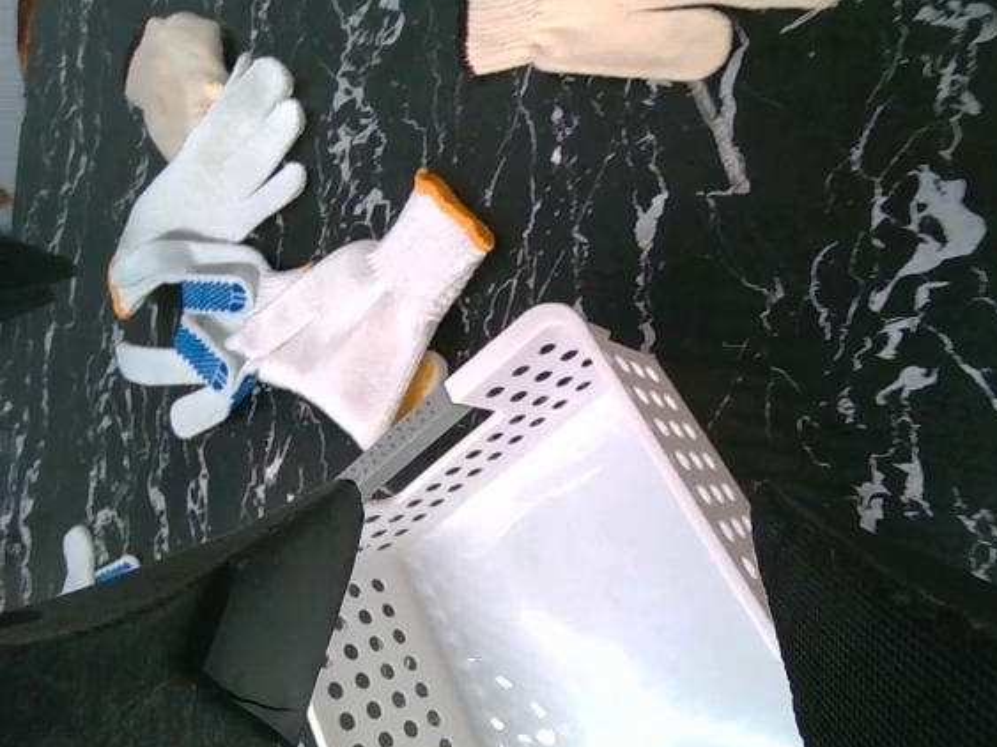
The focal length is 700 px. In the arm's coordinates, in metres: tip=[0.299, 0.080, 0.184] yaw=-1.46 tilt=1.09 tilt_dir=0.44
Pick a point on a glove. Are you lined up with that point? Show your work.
Glove: at (627, 23)
Spot straight below the gripper: (699, 493)
Error right in the picture ≈ -0.056 m
Error up in the picture ≈ 0.226 m
Picture right, in the arm's axes = (cos(yaw), sin(yaw)) = (cos(-1.46), sin(-1.46)) = (0.111, -0.994)
Picture up, in the arm's axes = (-sin(yaw), cos(yaw)) = (0.994, 0.111)
Move = error right · picture right + error up · picture up = -0.056 · (0.111, -0.994) + 0.226 · (0.994, 0.111) = (0.218, 0.081) m
New position = tip + move = (0.299, 0.080) + (0.218, 0.081) = (0.517, 0.161) m
Length of the move = √(0.218² + 0.081²) = 0.233 m
Lined up (within 0.02 m)? 0.233 ≥ 0.02, so no
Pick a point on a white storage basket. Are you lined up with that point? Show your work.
White storage basket: at (553, 643)
Spot straight below the gripper: (699, 493)
Error right in the picture ≈ -0.109 m
Error up in the picture ≈ -0.073 m
Picture right, in the arm's axes = (cos(yaw), sin(yaw)) = (cos(-1.46), sin(-1.46)) = (0.111, -0.994)
Picture up, in the arm's axes = (-sin(yaw), cos(yaw)) = (0.994, 0.111)
Move = error right · picture right + error up · picture up = -0.109 · (0.111, -0.994) + (-0.073) · (0.994, 0.111) = (-0.085, 0.100) m
New position = tip + move = (0.299, 0.080) + (-0.085, 0.100) = (0.214, 0.180) m
Length of the move = √((-0.085)² + 0.100²) = 0.131 m
Lined up (within 0.02 m)? 0.131 ≥ 0.02, so no
